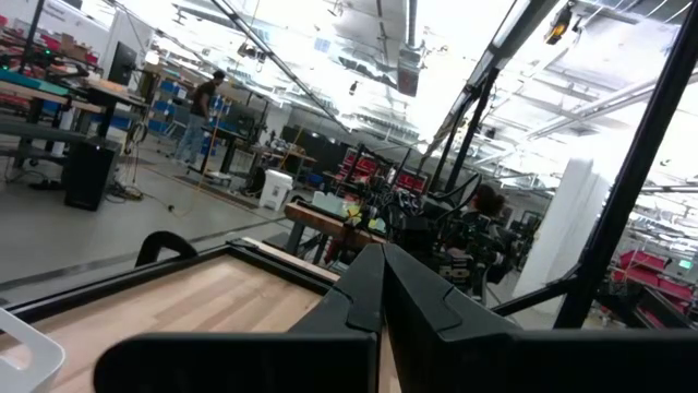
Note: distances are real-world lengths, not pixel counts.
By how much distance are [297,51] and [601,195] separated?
4802mm

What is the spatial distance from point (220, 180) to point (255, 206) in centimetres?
81.7

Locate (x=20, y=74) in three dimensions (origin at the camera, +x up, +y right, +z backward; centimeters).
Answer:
(101.3, -269.4, -284.7)

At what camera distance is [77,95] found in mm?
3419

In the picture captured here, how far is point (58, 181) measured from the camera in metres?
3.328

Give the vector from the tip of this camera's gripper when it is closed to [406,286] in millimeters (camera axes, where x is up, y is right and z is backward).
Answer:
(0, 2, 33)

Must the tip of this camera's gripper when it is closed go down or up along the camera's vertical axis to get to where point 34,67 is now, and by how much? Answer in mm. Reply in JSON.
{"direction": "up", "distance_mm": 1208}

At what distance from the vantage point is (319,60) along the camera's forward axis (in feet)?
18.426

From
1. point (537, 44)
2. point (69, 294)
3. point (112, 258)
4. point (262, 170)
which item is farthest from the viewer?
point (262, 170)

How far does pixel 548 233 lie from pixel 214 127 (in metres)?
5.137

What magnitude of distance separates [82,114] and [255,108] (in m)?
2.559

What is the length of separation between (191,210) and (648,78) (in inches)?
201.49

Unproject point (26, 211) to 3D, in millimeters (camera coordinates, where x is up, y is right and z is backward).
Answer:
(-90, -2460, -2647)

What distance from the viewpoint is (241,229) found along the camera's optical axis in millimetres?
4222

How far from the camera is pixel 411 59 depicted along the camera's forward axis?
178.06 inches

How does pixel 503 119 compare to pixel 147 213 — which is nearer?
pixel 147 213

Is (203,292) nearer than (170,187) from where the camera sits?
Yes

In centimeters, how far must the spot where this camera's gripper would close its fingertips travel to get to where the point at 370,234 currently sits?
175.0

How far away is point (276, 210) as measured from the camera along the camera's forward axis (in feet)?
18.249

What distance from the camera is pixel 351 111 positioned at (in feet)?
18.514

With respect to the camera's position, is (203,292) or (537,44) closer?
(203,292)

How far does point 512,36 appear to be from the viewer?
237.5 centimetres

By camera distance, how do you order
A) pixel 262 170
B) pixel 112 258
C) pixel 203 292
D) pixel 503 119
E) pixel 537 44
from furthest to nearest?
pixel 262 170 → pixel 503 119 → pixel 537 44 → pixel 112 258 → pixel 203 292

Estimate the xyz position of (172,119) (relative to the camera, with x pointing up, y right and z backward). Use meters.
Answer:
(1.276, -2.852, -5.613)

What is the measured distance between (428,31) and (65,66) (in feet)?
12.529

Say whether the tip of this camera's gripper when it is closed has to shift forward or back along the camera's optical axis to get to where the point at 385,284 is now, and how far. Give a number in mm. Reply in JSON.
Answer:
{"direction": "back", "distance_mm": 21}

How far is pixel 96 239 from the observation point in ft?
8.567
